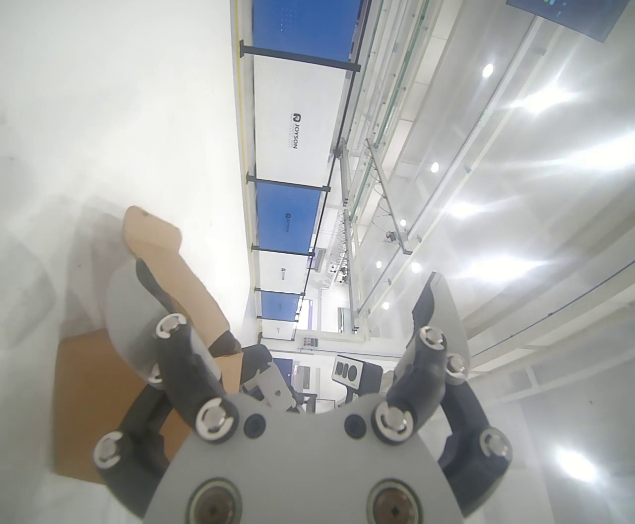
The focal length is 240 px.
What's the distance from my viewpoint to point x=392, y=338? About 6.78 m.
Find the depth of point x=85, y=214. About 0.13 m.
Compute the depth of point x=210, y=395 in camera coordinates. About 0.07 m.
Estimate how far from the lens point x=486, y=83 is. About 3.34 m.
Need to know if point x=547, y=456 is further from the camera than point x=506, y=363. No.
